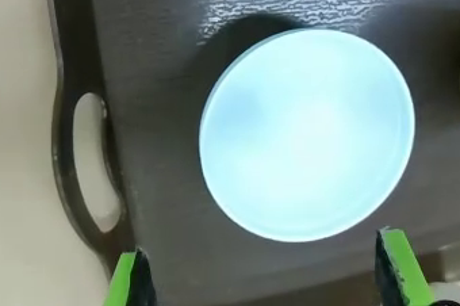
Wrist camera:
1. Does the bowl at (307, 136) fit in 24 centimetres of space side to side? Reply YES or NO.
YES.
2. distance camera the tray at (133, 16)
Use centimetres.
26.2 centimetres or so.
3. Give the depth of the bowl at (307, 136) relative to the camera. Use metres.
Looks like 0.279 metres.
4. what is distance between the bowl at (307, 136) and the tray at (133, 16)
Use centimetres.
I'd say 11.9 centimetres.
